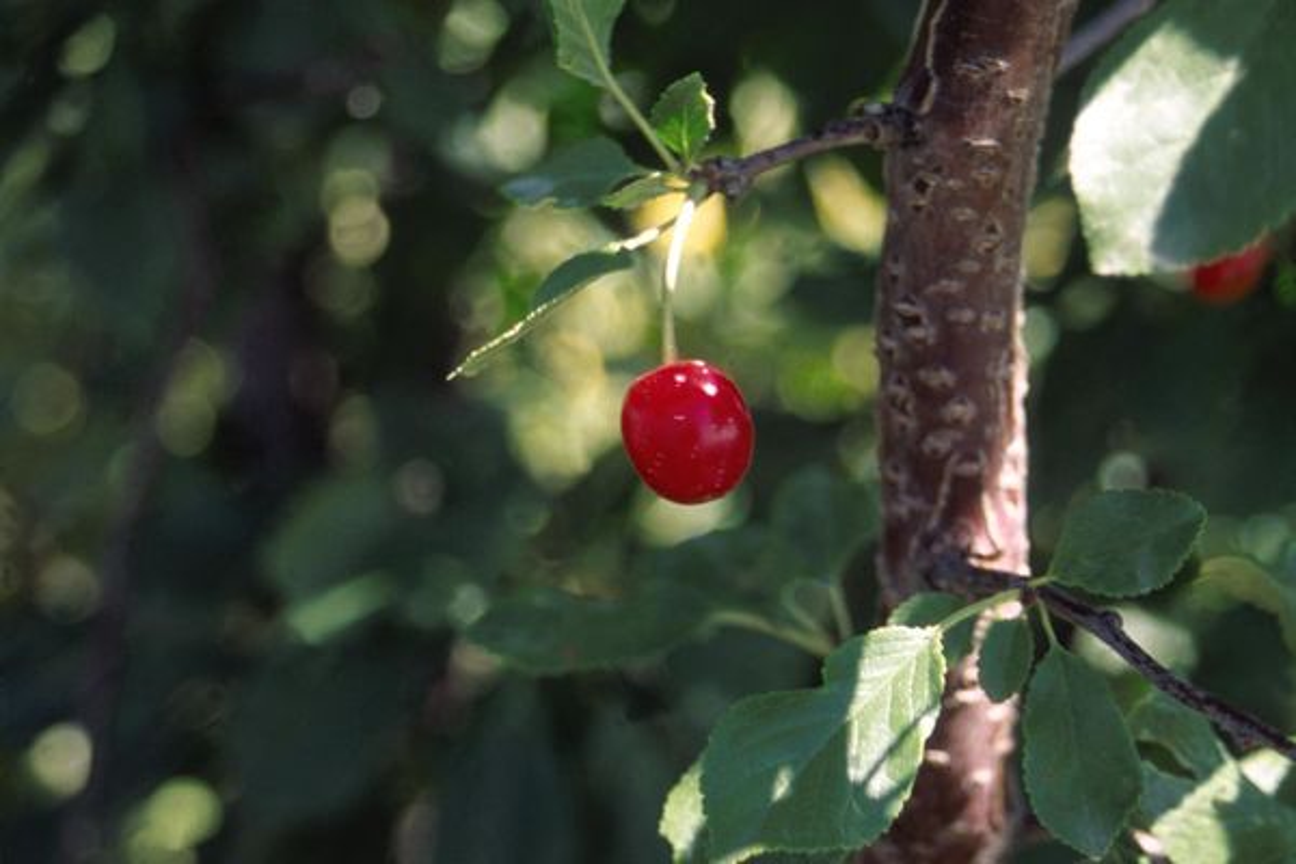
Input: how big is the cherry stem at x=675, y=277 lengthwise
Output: approximately 2.2 cm
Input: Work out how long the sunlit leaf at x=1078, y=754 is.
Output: approximately 2.7 cm
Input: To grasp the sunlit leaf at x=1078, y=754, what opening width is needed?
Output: approximately 1.4 cm
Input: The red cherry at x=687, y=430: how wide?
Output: approximately 1.7 cm
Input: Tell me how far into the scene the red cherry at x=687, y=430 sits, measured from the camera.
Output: approximately 39.6 cm
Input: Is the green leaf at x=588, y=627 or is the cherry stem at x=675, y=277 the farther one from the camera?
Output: the green leaf
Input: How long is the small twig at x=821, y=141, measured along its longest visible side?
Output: approximately 2.9 cm
